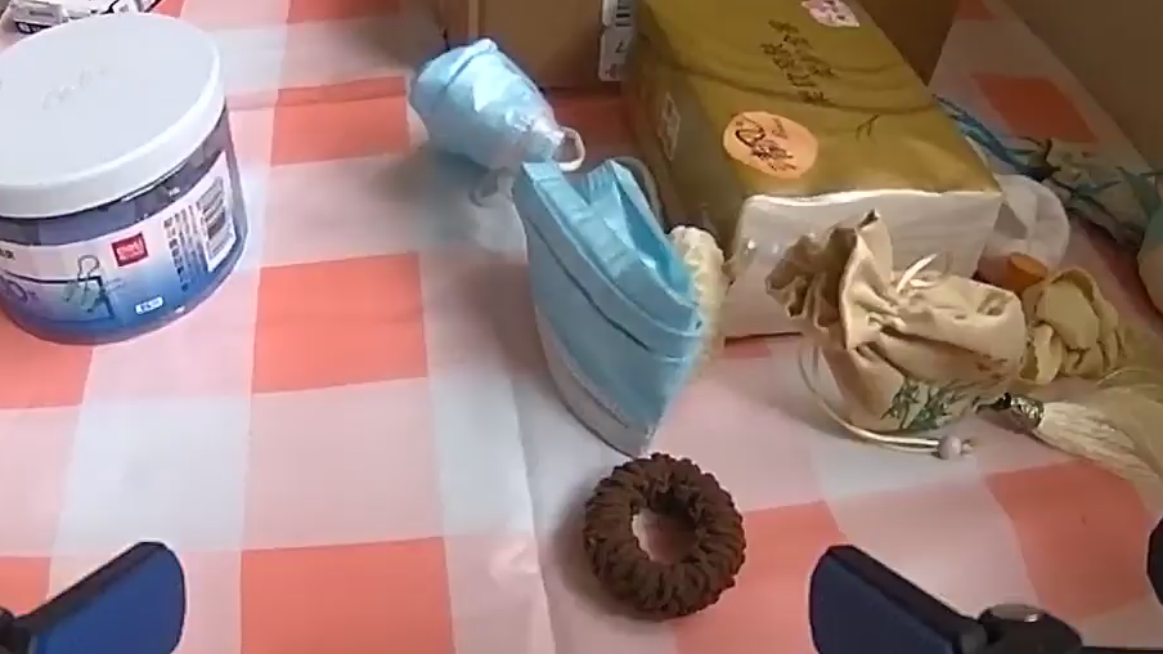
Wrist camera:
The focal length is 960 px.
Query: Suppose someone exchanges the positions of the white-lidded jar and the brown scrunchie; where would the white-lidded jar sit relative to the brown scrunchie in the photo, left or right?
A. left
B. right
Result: B.
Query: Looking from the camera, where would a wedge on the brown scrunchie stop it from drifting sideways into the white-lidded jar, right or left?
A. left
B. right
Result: A.
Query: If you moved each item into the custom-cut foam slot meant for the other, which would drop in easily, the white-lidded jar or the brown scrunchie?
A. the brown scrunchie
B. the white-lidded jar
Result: A.
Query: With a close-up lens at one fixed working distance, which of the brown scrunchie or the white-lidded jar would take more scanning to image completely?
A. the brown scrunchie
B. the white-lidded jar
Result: B.
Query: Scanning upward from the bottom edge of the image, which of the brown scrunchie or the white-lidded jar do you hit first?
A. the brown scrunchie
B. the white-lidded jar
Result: A.
